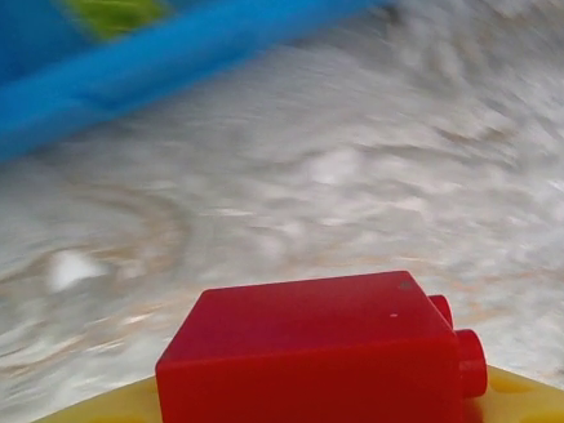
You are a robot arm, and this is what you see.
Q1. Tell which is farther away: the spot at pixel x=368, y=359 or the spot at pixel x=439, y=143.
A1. the spot at pixel x=439, y=143

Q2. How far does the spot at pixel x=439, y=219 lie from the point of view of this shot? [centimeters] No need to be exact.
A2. approx. 24 centimeters

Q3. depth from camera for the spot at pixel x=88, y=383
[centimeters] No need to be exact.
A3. approx. 24 centimeters

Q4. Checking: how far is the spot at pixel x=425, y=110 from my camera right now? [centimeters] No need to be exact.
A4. approx. 25 centimeters

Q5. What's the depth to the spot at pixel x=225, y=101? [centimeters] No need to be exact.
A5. approx. 25 centimeters

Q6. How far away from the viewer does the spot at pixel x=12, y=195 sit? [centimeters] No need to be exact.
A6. approx. 25 centimeters

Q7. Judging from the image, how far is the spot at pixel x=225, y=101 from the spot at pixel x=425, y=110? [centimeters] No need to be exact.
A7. approx. 10 centimeters

